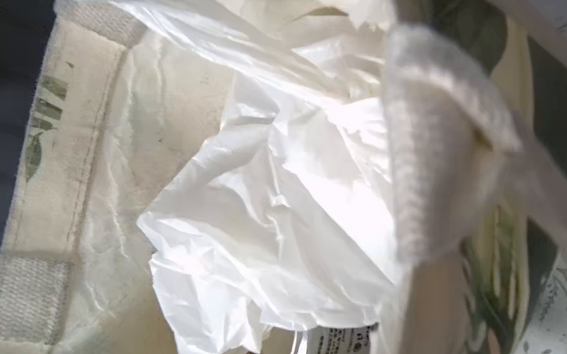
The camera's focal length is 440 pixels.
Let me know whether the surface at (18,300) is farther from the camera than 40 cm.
no
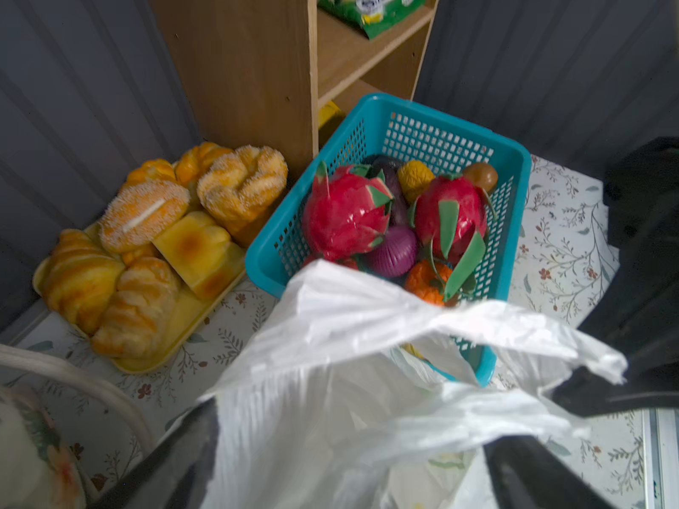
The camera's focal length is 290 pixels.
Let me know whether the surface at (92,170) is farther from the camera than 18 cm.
yes
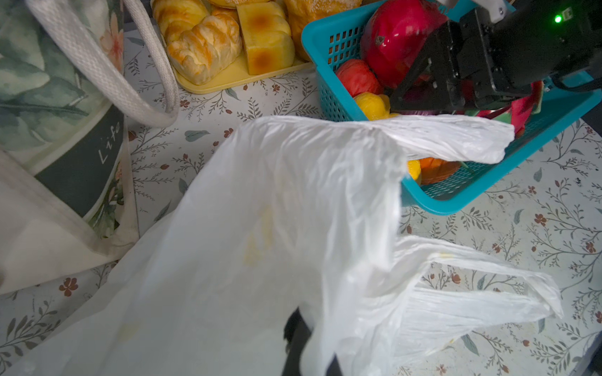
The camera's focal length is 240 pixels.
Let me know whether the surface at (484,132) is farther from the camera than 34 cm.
no
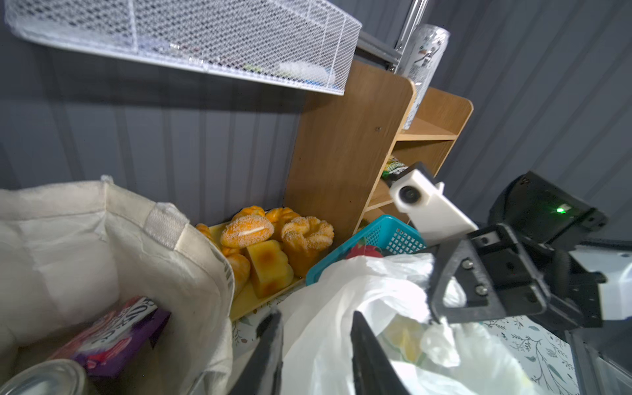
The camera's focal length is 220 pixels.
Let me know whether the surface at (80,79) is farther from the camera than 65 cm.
no
